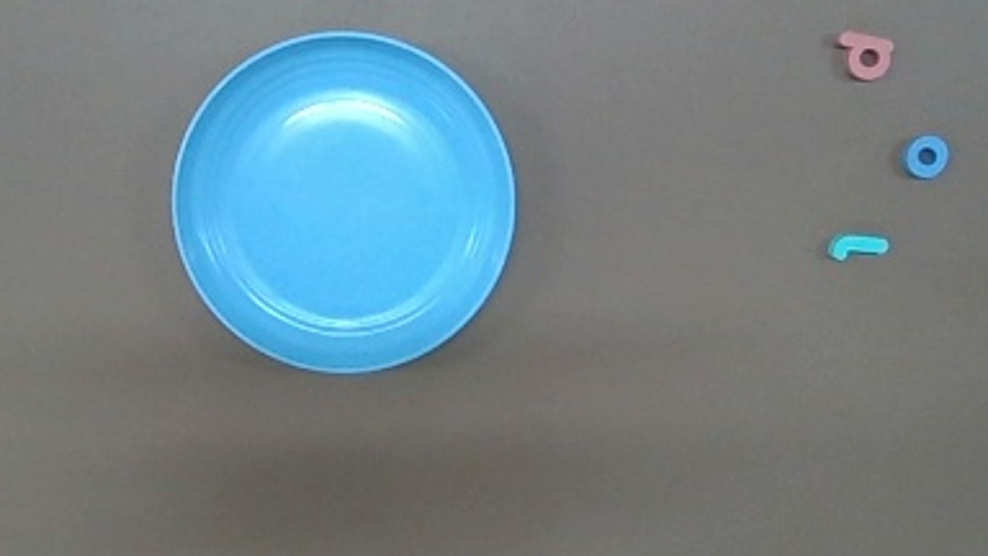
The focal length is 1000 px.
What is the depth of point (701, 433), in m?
0.621
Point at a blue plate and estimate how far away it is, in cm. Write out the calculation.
Location: (343, 168)
Edge pixels: (223, 82), (463, 322)
Apparent size = √((463 − 223)² + (322 − 82)²) = 339 px
Actual size ≈ 19.6 cm
Depth = focal length × actual size ÷ apparent size = 1000 × 19.6 ÷ 339 = 57.8 cm
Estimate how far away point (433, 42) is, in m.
0.585
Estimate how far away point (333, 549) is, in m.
0.634
